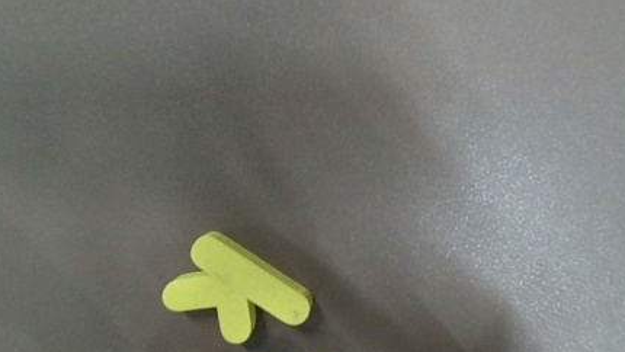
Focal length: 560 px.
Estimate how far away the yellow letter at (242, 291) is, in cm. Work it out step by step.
Actual size: about 2.0 cm
Opposite edges: (219, 328), (264, 260)
Size in pixels = sqrt((264 - 219)^2 + (328 - 260)^2) = 82 px
Depth = focal length * actual size / size in pixels = 560 * 2.0 / 82 = 13.7 cm
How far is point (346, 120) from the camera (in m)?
0.142
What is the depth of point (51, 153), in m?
0.145
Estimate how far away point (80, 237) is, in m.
0.147
